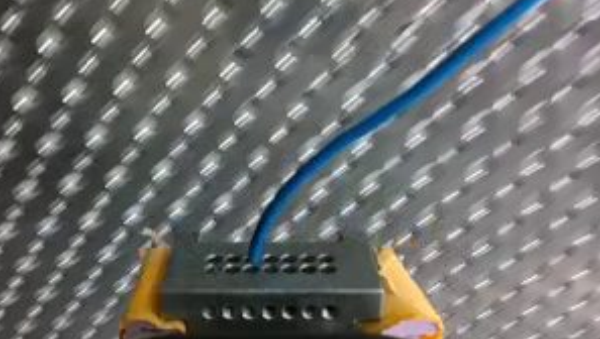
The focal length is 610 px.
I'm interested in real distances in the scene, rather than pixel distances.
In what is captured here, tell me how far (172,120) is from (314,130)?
0.174 feet

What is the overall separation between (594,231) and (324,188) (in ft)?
0.361

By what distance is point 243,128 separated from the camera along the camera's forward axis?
228 millimetres

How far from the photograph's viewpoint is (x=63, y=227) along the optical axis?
25.7 centimetres

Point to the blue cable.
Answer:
(419,85)

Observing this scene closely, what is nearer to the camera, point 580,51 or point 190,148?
point 580,51

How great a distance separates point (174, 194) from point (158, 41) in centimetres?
6.6

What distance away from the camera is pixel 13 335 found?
0.983 feet

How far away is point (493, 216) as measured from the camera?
250 millimetres

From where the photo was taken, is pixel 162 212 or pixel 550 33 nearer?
pixel 550 33

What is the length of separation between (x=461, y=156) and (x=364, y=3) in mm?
71

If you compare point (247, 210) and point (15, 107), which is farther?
point (247, 210)

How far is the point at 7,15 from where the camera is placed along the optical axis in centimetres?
20.3

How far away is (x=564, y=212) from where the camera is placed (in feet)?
0.814

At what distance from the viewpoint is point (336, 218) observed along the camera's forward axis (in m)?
0.252

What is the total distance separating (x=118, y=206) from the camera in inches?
9.84

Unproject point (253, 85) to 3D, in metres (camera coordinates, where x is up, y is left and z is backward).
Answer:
(0.030, 0.017, -0.217)

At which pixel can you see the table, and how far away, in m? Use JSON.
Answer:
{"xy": [29, 128], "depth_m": 0.228}

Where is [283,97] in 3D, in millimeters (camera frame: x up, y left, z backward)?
(26, 6, -220)
